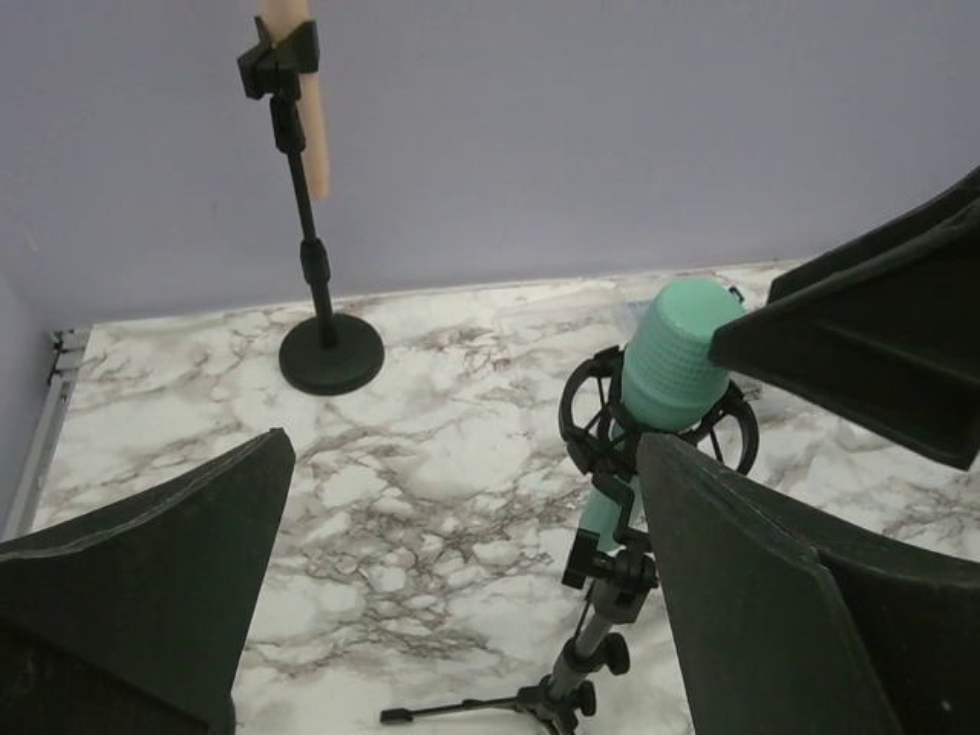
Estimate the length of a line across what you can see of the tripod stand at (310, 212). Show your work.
Physical size ≈ 32.0 cm
Opposite edges: (287, 39), (336, 394)
Apparent size = √((336 − 287)² + (394 − 39)²) = 358 px
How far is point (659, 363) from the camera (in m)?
0.243
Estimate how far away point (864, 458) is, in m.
0.611
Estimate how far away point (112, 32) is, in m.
0.468
